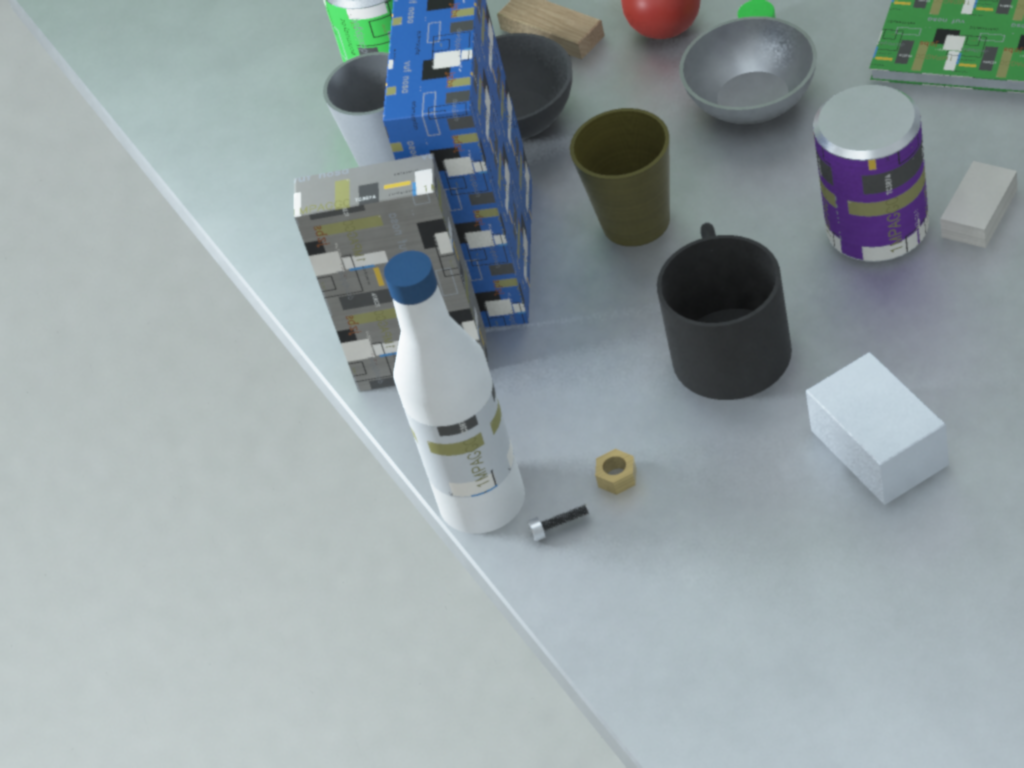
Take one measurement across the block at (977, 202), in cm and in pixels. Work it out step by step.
Physical span: about 3.7 cm
Endpoints: (956, 191), (1002, 216)
Span in the image = sqrt((1002 - 956)^2 + (216 - 191)^2) = 52 px
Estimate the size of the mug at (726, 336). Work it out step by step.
Physical span: about 12.5 cm
Endpoints: (710, 223), (736, 398)
Span in the image = sqrt((736 - 710)^2 + (398 - 223)^2) = 177 px
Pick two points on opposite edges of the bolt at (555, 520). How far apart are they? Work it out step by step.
Physical span: about 4.1 cm
Endpoints: (531, 531), (587, 508)
Span in the image = sqrt((587 - 531)^2 + (531 - 508)^2) = 61 px
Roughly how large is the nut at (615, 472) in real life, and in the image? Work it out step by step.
Physical span: about 3.2 cm
Endpoints: (615, 449), (615, 494)
Span in the image = 494 - 449 = 45 px
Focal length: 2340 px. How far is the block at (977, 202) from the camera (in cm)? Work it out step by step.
Distance from the camera = focal length * physical span / span in the image = 2340 * 3.7 / 52 = 166.5 cm
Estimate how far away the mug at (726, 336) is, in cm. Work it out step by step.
Distance from the camera = focal length * physical span / span in the image = 2340 * 12.5 / 177 = 165.3 cm
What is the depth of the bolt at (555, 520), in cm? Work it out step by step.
Distance from the camera = focal length * physical span / span in the image = 2340 * 4.1 / 61 = 157.3 cm
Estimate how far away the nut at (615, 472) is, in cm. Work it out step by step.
Distance from the camera = focal length * physical span / span in the image = 2340 * 3.2 / 45 = 166.4 cm
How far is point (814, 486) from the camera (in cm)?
155.3
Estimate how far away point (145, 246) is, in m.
3.01
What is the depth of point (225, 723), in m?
2.50
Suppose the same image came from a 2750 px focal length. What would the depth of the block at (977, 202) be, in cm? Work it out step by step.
Distance from the camera = focal length * physical span / span in the image = 2750 * 3.7 / 52 = 195.7 cm
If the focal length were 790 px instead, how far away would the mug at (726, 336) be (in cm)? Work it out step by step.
Distance from the camera = focal length * physical span / span in the image = 790 * 12.5 / 177 = 55.8 cm
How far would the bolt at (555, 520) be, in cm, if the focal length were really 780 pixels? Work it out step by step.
Distance from the camera = focal length * physical span / span in the image = 780 * 4.1 / 61 = 52.4 cm
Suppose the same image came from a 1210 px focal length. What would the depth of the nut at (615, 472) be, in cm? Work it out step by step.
Distance from the camera = focal length * physical span / span in the image = 1210 * 3.2 / 45 = 86.0 cm
